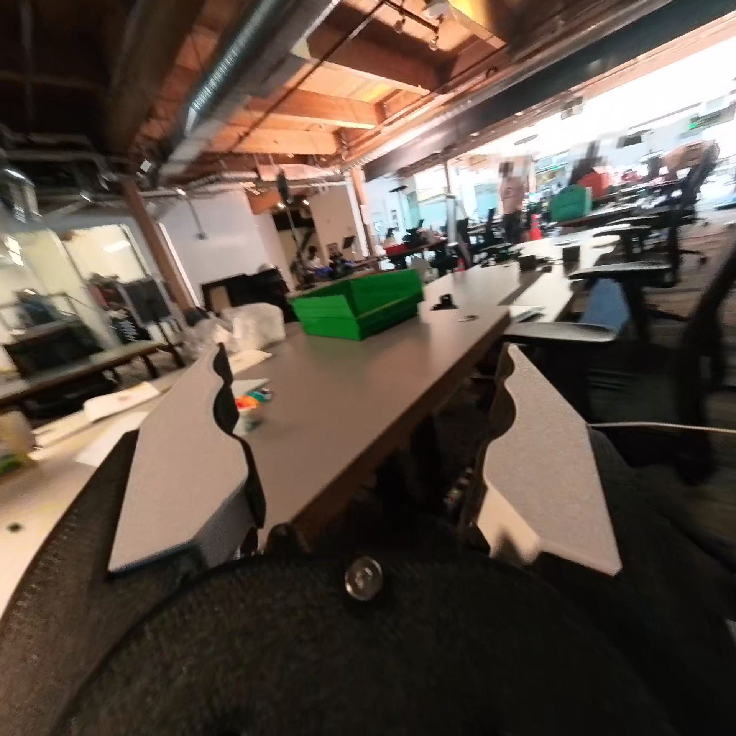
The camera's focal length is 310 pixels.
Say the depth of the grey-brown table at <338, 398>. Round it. 0.4 m
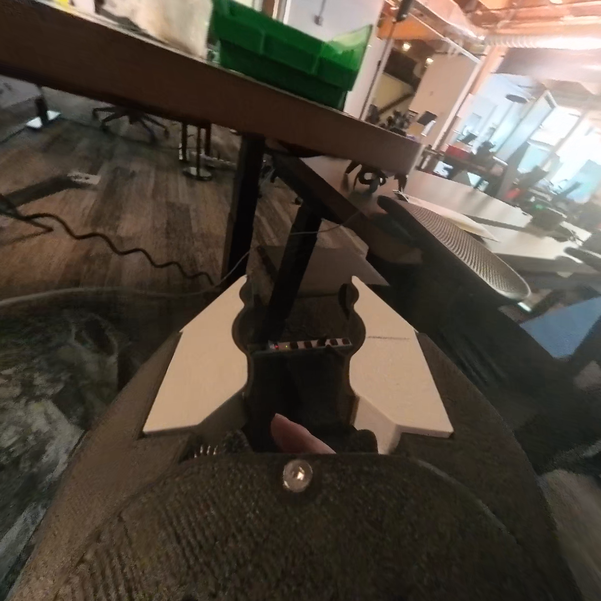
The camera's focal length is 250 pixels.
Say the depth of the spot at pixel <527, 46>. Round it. 4.6 m
